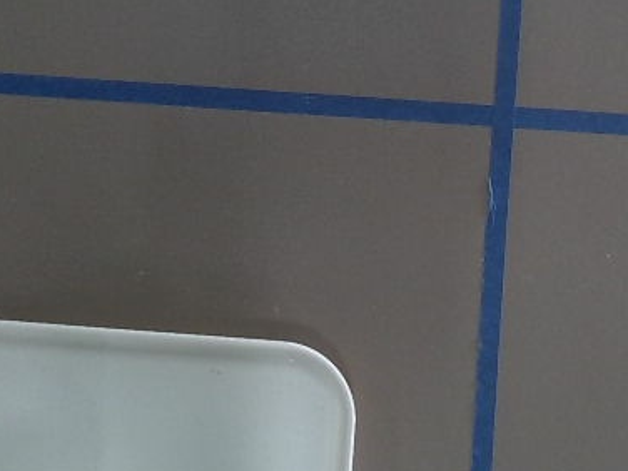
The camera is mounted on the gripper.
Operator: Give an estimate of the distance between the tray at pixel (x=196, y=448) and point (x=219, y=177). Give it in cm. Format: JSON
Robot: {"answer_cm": 12.8}
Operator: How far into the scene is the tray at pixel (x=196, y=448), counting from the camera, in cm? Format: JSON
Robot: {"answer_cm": 35.8}
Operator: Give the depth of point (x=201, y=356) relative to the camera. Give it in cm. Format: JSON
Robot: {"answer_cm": 35.8}
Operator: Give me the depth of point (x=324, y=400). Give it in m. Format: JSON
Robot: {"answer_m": 0.358}
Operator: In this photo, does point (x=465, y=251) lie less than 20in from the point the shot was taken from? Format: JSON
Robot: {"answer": true}
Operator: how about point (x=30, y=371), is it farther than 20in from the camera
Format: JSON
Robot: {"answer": false}
